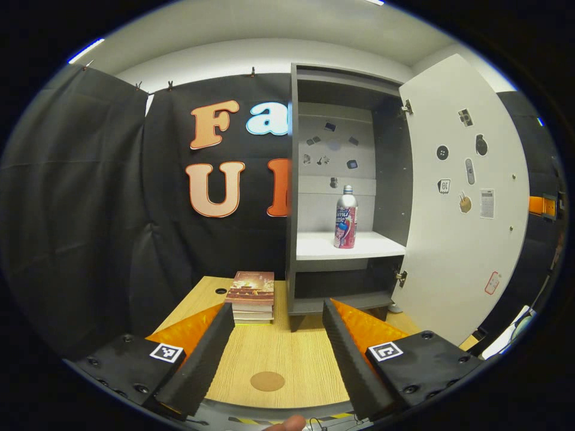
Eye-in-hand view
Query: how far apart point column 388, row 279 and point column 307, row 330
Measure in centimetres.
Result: 34.8
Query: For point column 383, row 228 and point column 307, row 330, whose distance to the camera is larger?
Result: point column 383, row 228
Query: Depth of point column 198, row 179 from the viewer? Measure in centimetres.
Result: 90.1
